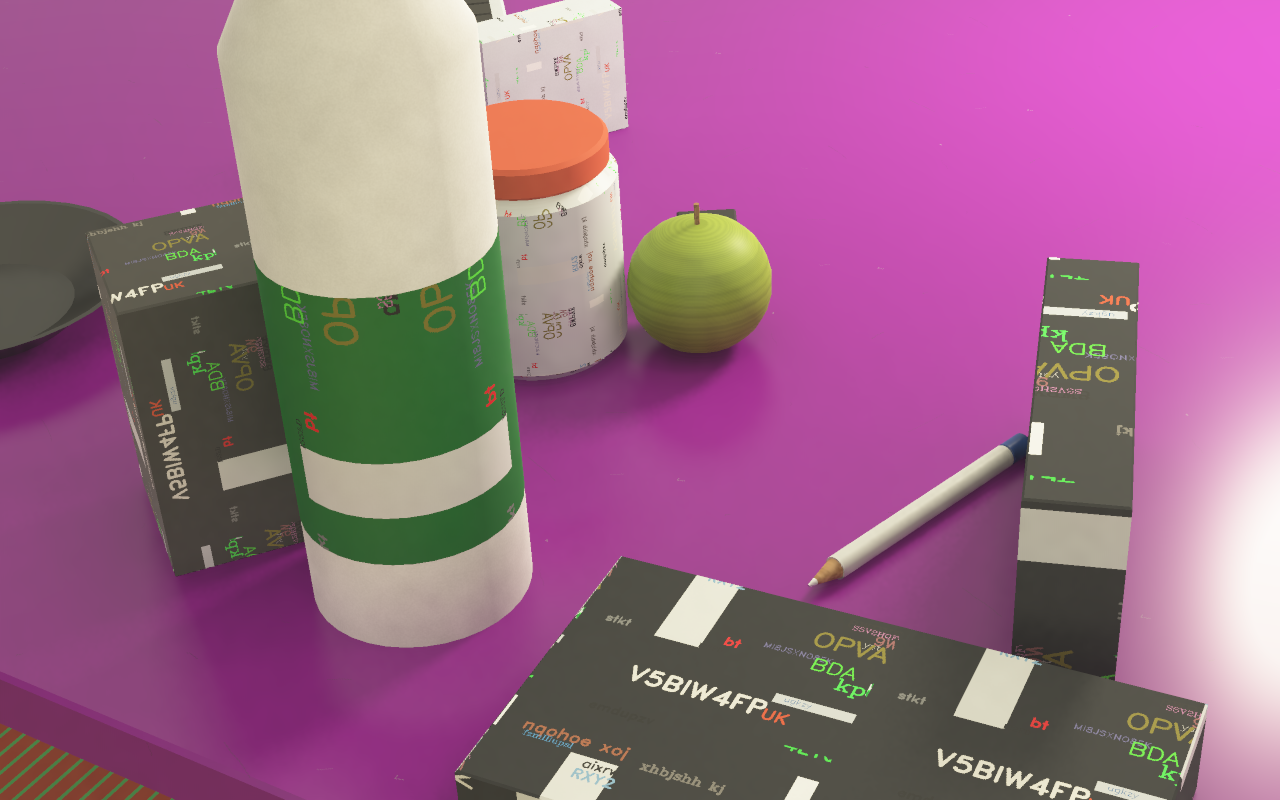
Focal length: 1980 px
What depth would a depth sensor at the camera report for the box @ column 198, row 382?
76.6 centimeters
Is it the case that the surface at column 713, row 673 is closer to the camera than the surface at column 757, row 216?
Yes
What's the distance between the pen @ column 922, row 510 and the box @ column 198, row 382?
29.2 centimeters
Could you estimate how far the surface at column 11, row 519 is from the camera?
84.6 centimeters
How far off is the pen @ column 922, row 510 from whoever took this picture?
80.4 centimeters
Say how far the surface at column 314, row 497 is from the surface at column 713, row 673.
16.8 centimeters
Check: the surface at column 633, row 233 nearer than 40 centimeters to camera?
No
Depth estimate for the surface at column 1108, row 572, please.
68.4 centimeters
